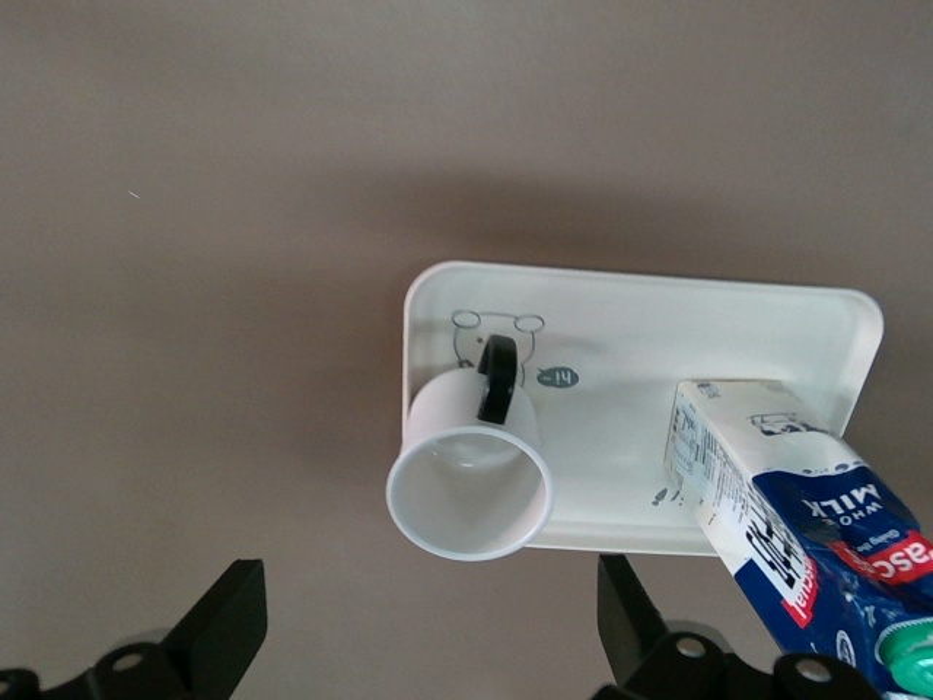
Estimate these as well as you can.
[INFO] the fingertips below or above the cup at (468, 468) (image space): Below.
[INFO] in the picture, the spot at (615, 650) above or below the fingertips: Below.
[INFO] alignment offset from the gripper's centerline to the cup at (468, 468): 0.8 cm right; 4.1 cm down.
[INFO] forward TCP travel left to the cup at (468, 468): 24.4 cm.
